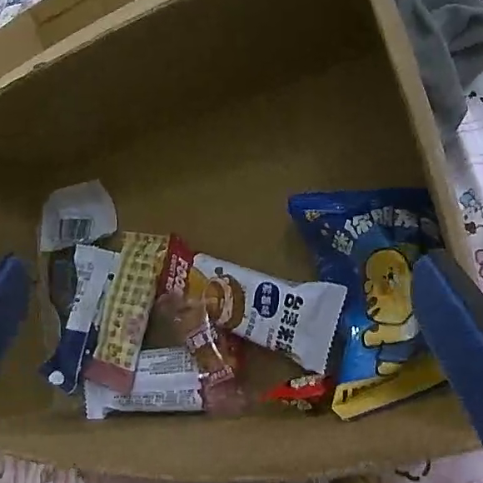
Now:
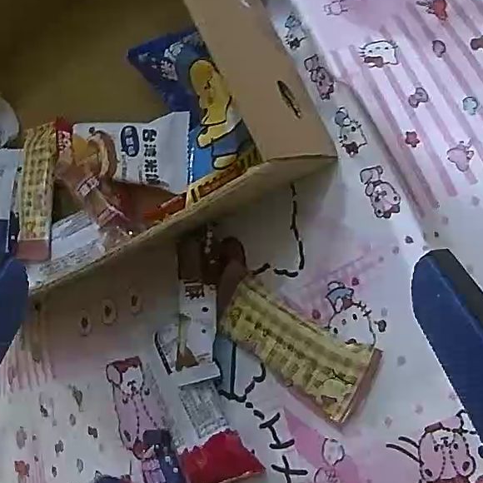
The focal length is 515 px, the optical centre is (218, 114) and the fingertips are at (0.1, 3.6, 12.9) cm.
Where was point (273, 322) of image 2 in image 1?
out of view
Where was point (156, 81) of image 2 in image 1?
[316, 242]
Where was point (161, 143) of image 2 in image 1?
[305, 314]
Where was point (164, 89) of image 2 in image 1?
[324, 254]
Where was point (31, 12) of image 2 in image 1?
[168, 104]
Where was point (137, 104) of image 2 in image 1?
[281, 254]
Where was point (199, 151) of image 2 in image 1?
[361, 348]
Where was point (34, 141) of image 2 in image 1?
[135, 251]
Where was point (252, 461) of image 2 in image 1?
out of view
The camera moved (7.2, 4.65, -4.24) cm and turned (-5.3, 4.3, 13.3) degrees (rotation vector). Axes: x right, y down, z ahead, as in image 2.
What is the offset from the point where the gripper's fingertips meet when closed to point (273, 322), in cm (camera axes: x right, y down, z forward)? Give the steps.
In image 1: out of view, so can't triangulate
Depth by eye: about 22.1 cm
Right of the camera: about 2.5 cm
Down from the camera: about 9.5 cm
From the fingertips = (right, down, depth) - fingertips = (2.5, 9.5, 22.1) - (0.1, 3.6, 12.9) = (2.4, 5.9, 9.2) cm
Would the fingertips close on that exact spot? no
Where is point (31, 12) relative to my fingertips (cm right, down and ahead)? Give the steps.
In image 1: (168, 104)
Lens distortion: too large to triangulate
Depth by eye: about 32.3 cm
Right of the camera: about -12.5 cm
Down from the camera: about -6.9 cm
From the fingertips = (right, down, depth) - fingertips = (-12.5, -6.9, 32.3) - (0.1, 3.6, 12.9) = (-12.6, -10.5, 19.4) cm
Would the fingertips close on that exact spot? no
